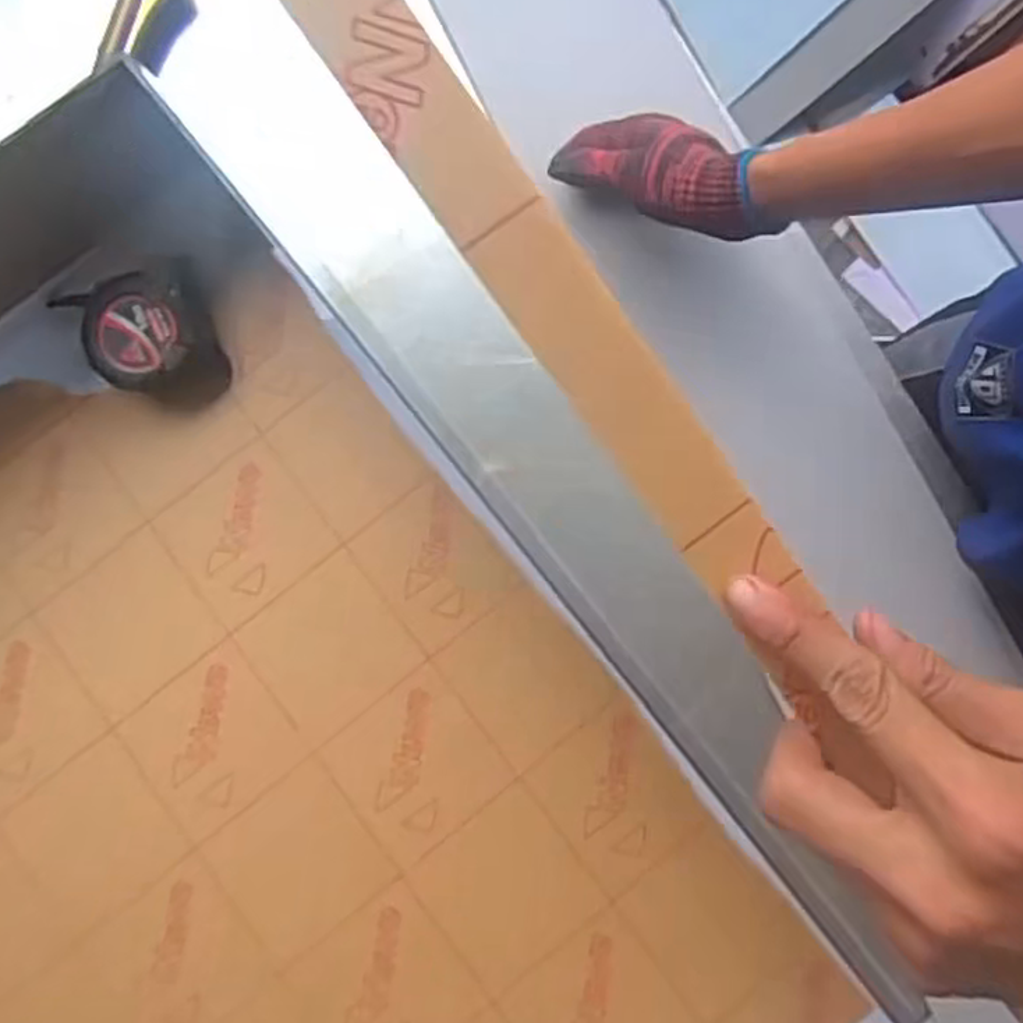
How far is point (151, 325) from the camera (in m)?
0.632
